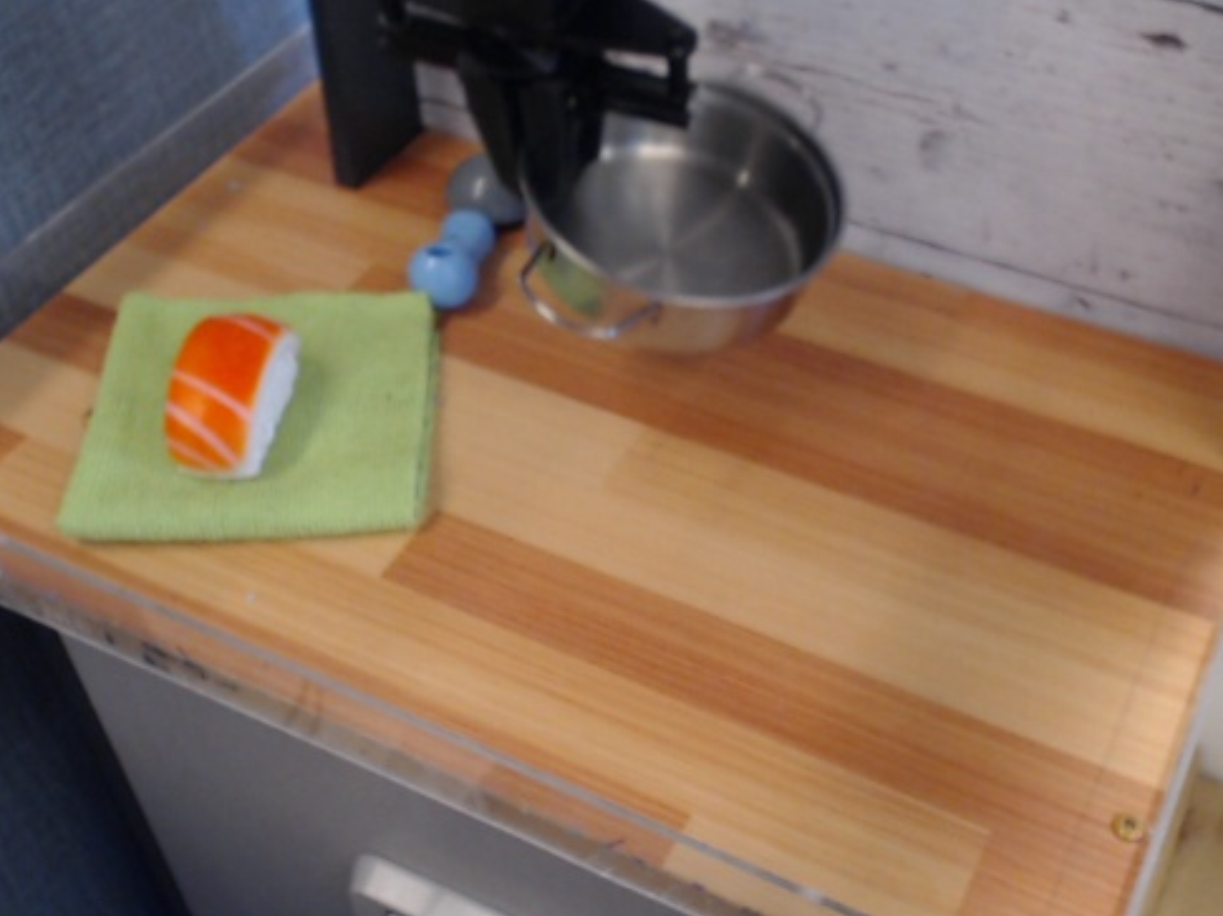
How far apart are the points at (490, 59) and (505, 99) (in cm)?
1.3
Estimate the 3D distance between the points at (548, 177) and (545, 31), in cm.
5.5
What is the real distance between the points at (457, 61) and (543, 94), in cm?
2.8
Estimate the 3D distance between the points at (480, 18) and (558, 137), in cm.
4.1
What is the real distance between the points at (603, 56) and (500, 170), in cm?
5.1
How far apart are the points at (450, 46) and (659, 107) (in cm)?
6.7
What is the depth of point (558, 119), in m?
0.441
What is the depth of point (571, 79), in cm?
43.2
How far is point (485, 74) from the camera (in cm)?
43.9
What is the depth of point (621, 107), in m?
0.441
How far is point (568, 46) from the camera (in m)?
0.423
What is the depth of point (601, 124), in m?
0.471
